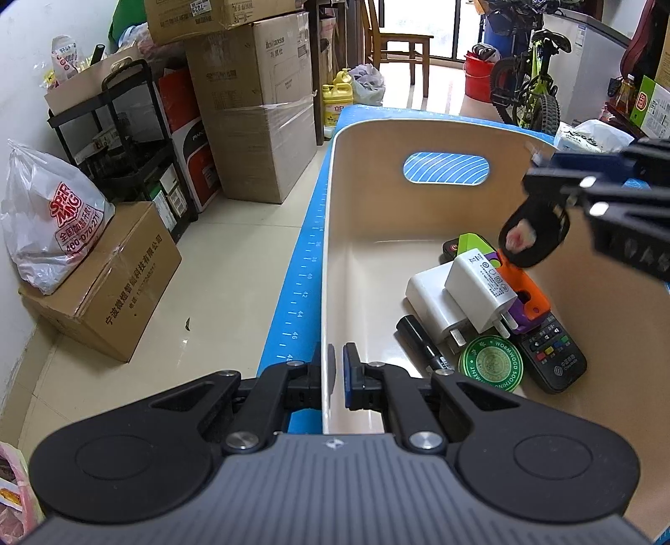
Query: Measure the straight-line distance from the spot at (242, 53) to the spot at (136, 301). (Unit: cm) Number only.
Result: 73.9
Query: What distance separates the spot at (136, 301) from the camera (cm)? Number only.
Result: 72.8
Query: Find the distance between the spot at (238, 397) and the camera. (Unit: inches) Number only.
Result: 3.0
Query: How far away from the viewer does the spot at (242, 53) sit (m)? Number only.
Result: 0.666
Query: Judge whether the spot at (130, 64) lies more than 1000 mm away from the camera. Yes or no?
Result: No
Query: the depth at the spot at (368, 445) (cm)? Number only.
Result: 5.6
